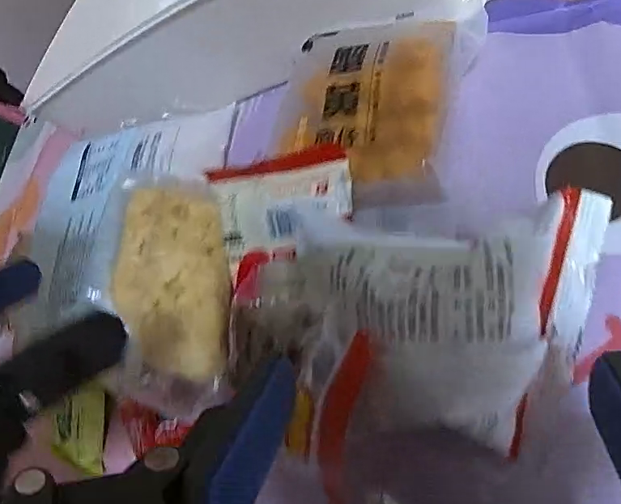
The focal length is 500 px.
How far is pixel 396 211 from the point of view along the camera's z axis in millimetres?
196

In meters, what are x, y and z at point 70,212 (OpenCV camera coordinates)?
(-0.145, -0.021, 0.271)

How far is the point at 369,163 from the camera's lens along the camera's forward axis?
7.41 inches

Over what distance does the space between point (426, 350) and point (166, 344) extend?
0.373ft

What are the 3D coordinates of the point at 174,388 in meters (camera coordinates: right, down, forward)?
(-0.057, 0.055, 0.192)

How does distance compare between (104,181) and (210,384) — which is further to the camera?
(104,181)

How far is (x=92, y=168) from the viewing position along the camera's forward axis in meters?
0.283

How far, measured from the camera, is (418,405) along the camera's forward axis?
0.414 feet

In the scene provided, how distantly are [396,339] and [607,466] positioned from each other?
92mm

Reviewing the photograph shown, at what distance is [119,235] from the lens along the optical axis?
24.9cm

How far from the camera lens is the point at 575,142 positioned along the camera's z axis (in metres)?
0.184

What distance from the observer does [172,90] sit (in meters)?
0.289

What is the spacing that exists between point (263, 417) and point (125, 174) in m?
0.206

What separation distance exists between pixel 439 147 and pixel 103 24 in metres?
0.343

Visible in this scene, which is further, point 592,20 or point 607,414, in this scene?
point 592,20

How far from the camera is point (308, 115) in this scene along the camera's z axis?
0.208 m

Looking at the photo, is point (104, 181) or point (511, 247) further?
point (104, 181)
